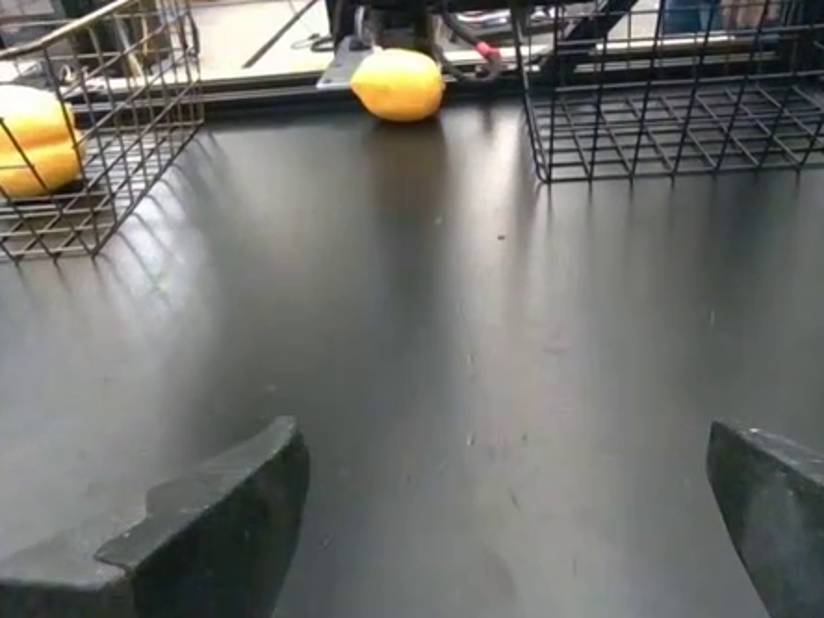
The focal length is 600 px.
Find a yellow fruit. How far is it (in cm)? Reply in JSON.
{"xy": [38, 119], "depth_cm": 41.1}
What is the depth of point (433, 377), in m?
0.27
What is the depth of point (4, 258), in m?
0.38
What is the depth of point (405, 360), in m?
0.28
